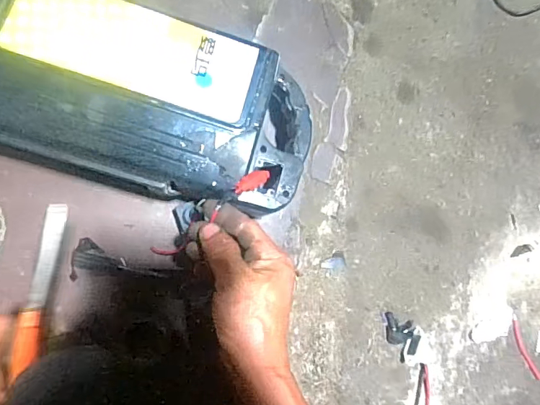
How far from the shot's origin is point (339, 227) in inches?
21.03

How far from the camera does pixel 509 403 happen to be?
24.41 inches

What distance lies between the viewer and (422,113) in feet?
1.910

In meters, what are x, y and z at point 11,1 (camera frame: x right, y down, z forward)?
(-0.221, -0.173, 0.365)

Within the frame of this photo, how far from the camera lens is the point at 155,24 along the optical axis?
0.396 m

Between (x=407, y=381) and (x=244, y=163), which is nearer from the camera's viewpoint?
(x=244, y=163)

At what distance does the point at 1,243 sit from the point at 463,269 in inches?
22.85

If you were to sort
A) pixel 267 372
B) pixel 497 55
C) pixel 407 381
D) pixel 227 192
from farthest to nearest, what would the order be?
1. pixel 497 55
2. pixel 407 381
3. pixel 227 192
4. pixel 267 372

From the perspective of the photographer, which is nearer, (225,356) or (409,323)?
(225,356)

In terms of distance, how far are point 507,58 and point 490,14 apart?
71 millimetres

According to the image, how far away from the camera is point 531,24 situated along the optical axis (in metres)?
0.679

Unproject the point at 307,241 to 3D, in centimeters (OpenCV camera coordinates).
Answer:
(4.5, 4.8, 52.4)

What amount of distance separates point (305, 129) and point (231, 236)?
0.161 metres

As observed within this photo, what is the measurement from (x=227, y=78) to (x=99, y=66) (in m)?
0.113

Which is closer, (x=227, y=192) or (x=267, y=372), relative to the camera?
(x=267, y=372)

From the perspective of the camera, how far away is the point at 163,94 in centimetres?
38.6

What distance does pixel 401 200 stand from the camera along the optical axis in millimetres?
566

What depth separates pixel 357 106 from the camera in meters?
0.542

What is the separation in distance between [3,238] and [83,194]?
9.8cm

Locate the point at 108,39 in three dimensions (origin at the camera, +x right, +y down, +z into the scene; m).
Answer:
(-0.144, -0.145, 0.381)

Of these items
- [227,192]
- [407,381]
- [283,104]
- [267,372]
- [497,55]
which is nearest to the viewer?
[267,372]

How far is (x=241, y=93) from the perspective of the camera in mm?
404

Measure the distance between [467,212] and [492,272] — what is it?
0.327 feet
